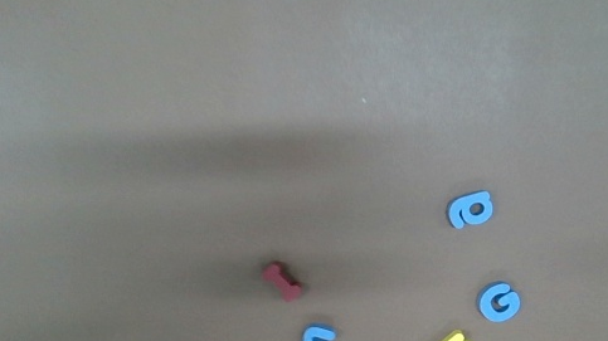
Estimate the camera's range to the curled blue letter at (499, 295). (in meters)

0.399 m

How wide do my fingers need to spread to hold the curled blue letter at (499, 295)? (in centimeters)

3.2 cm

